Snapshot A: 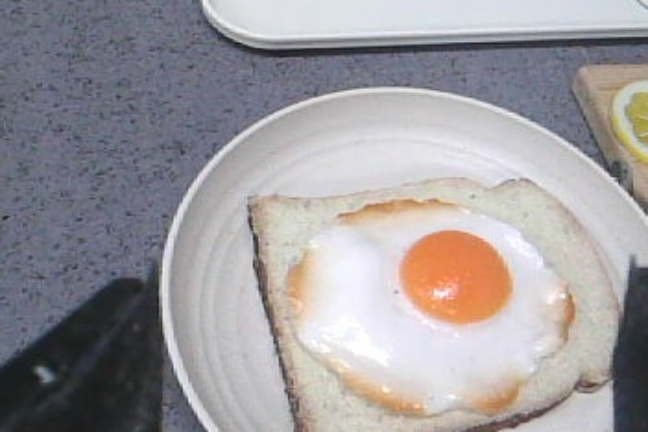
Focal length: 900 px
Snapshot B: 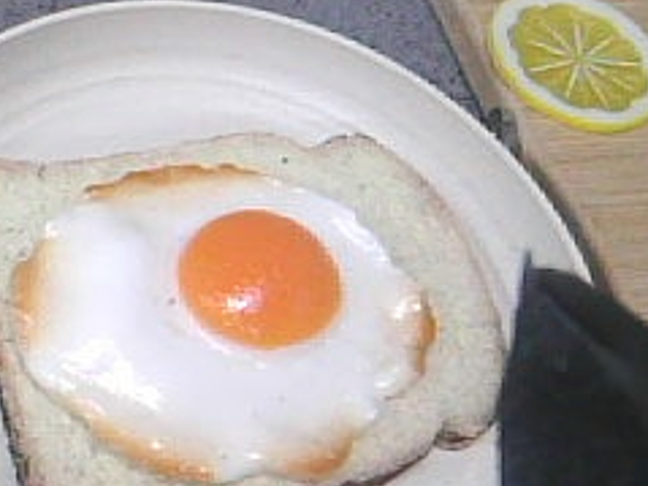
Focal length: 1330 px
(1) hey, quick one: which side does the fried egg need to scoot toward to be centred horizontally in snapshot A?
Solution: left
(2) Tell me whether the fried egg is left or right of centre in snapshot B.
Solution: left
